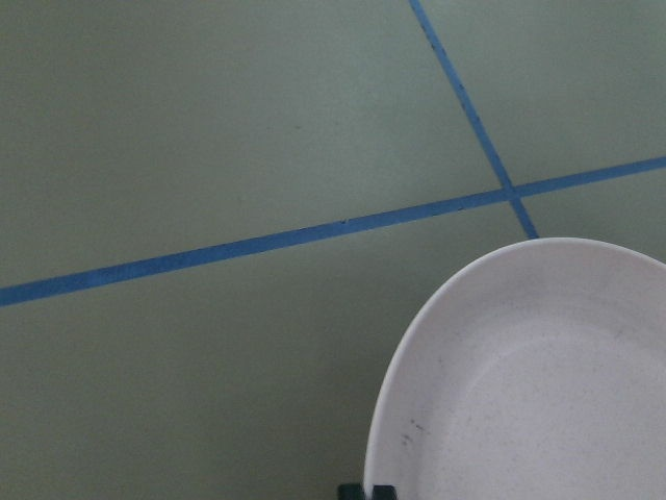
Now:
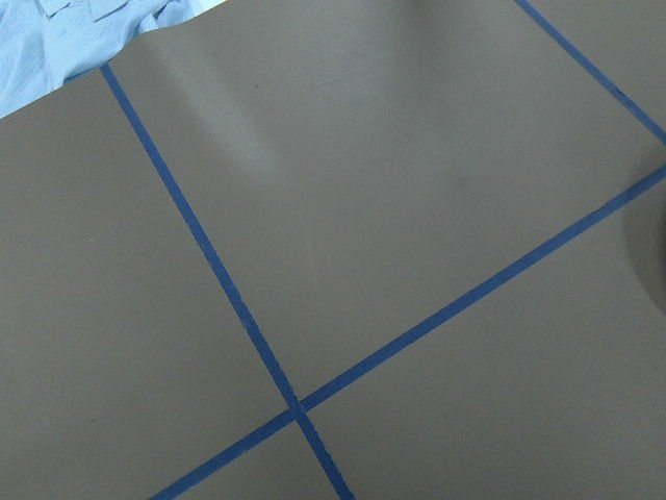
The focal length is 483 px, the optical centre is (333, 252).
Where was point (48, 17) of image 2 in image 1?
out of view
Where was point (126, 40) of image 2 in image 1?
out of view
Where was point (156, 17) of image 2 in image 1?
out of view
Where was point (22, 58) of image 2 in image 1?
out of view
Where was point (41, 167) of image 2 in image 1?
out of view
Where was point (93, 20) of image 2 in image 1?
out of view
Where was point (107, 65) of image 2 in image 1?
out of view
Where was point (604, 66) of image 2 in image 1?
out of view
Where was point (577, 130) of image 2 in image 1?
out of view
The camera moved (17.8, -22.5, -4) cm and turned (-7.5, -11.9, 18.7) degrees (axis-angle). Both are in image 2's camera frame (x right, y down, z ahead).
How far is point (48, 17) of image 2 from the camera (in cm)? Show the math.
Match in image 1: out of view, so can't triangulate
Estimated depth ≈ 56.6 cm
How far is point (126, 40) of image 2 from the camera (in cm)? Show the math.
Match in image 1: out of view, so can't triangulate
Estimated depth ≈ 54.6 cm
